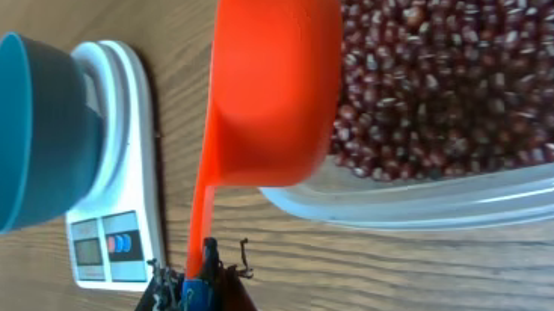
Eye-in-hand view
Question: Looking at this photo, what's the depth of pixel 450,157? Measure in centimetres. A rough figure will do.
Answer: 19

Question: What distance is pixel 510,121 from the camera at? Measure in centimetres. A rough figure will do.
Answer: 18

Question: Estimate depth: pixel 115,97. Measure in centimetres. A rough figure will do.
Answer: 37

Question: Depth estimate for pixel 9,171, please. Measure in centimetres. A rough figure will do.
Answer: 44

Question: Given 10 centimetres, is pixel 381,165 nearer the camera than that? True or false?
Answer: false

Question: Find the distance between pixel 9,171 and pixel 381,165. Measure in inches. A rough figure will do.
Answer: 15

